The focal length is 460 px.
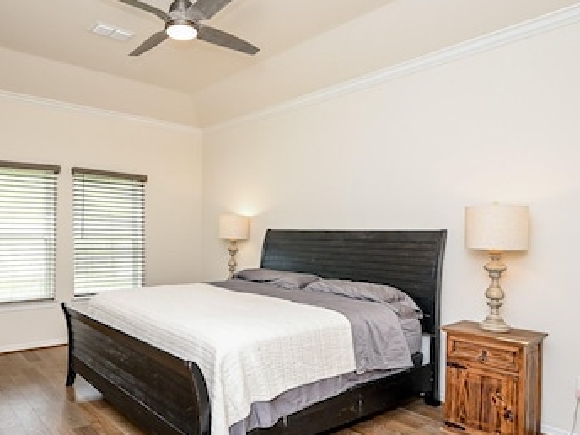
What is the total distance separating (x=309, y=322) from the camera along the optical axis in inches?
112

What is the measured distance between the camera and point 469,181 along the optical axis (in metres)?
3.86

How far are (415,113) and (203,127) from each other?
10.7 feet

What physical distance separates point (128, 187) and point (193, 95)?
4.81ft

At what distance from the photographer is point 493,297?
3.35 m

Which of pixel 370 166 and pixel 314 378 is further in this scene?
pixel 370 166

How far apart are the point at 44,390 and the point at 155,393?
164 cm

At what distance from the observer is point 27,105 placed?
189 inches

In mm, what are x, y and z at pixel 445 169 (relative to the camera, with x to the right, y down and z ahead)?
(1224, -380, 4000)

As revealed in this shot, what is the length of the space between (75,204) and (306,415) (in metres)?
3.85

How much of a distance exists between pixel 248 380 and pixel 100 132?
13.7 ft

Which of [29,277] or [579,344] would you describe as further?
[29,277]

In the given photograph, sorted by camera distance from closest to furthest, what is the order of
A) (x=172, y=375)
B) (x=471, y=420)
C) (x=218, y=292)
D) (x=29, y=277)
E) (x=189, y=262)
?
1. (x=172, y=375)
2. (x=471, y=420)
3. (x=218, y=292)
4. (x=29, y=277)
5. (x=189, y=262)

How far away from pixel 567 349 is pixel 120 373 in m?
2.99

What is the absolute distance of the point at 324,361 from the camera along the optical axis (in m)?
2.81

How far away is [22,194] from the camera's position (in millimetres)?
4753

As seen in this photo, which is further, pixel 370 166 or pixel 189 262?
pixel 189 262

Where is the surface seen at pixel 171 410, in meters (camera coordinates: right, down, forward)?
(-0.67, 1.08, 2.43)

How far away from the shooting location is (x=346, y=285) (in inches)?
156

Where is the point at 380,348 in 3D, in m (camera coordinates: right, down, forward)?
(0.59, 0.90, 3.22)

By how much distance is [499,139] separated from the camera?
12.2 ft

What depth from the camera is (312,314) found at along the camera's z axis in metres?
3.04

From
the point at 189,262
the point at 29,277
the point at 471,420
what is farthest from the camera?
the point at 189,262
